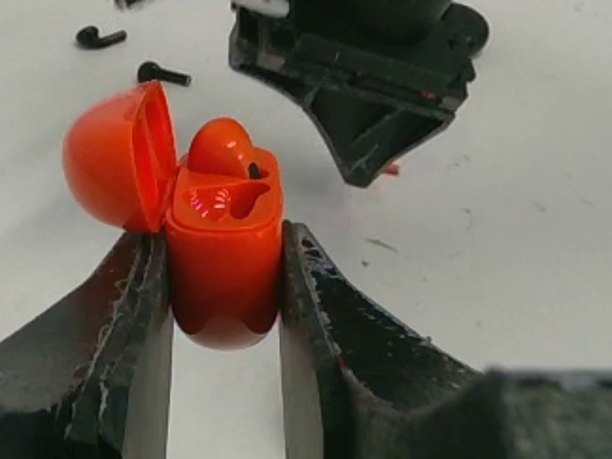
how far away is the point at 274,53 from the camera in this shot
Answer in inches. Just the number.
10.7

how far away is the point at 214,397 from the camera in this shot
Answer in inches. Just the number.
12.6

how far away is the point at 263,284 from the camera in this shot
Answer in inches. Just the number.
5.0

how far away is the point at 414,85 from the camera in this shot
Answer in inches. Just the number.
11.7

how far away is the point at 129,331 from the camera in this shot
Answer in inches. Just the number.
3.5

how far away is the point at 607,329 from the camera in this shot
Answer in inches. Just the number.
14.8

